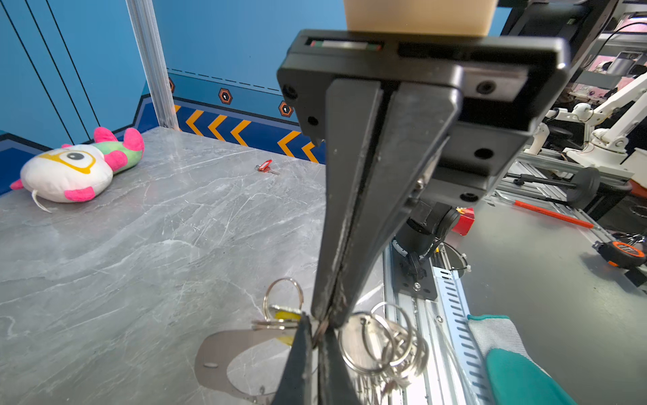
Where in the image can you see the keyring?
(214, 354)

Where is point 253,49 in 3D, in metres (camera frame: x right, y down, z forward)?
(-0.168, -0.378, 0.618)

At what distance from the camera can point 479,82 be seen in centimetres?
8.2

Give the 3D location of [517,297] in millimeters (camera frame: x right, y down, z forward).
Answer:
(351, 160, 393)

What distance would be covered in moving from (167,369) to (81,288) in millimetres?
175

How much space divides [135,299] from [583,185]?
107.5cm

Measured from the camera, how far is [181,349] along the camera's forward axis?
27.0 centimetres

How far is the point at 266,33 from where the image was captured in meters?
0.592

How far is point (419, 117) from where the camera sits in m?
0.073

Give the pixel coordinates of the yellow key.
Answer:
[285,316]

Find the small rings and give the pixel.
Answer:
[382,341]

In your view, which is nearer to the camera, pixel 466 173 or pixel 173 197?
pixel 466 173

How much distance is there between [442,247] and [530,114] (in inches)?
17.12

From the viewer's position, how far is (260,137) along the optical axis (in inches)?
29.30

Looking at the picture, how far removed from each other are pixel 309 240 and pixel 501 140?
0.365 metres

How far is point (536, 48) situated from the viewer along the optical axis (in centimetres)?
7.3

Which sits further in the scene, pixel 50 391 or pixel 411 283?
pixel 411 283

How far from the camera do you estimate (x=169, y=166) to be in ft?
1.830

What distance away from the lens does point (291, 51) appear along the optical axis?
0.098 meters

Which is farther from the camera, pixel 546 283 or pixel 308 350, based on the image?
pixel 546 283
